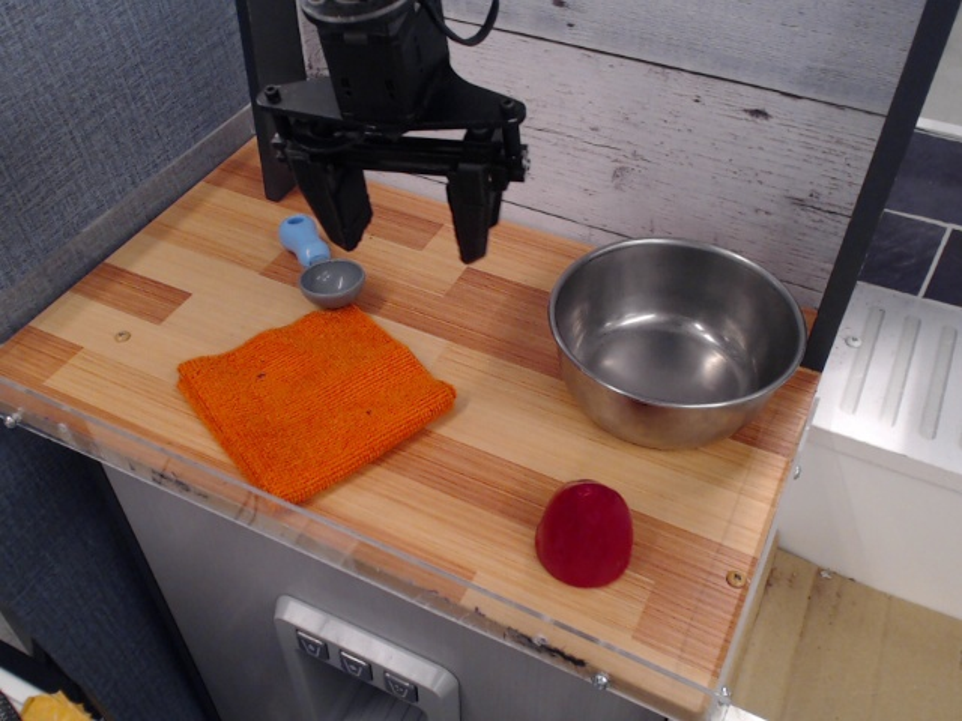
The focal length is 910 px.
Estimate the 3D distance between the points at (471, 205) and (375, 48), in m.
0.067
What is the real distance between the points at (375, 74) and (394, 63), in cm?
0.9
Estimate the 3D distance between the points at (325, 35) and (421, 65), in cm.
3.6
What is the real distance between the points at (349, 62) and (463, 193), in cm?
6.1
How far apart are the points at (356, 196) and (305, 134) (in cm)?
4.1
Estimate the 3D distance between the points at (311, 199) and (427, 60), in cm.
7.3
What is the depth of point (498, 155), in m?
0.333
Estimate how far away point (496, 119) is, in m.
0.317
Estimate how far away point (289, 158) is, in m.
0.347
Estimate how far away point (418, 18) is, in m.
0.311
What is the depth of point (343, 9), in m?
0.288
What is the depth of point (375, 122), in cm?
32.4
